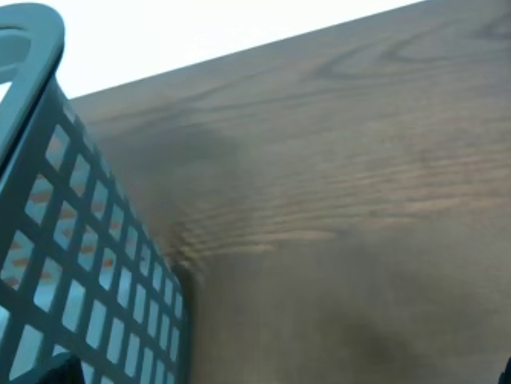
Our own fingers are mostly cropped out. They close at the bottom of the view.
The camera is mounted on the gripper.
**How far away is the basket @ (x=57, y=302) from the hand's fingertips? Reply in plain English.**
I estimate 19.0 cm.

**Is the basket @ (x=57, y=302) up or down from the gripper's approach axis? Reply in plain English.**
It's down in the gripper's frame.

